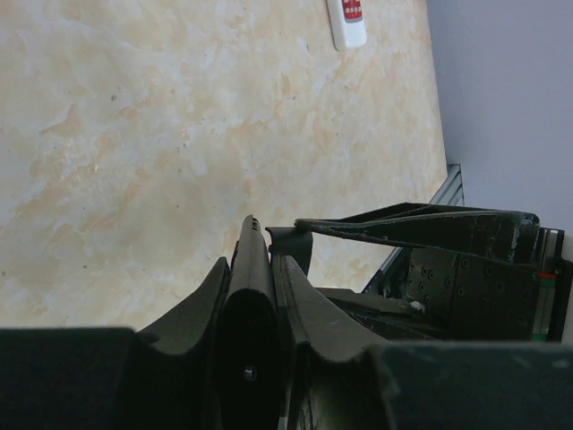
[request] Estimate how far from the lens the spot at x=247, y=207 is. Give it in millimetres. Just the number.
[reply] 338
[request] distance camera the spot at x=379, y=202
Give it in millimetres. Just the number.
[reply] 543
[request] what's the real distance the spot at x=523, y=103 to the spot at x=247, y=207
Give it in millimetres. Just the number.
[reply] 610
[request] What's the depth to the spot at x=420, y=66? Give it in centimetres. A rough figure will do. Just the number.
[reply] 64
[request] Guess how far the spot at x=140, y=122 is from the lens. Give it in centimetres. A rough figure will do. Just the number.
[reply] 25
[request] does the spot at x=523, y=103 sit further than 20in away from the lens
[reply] yes
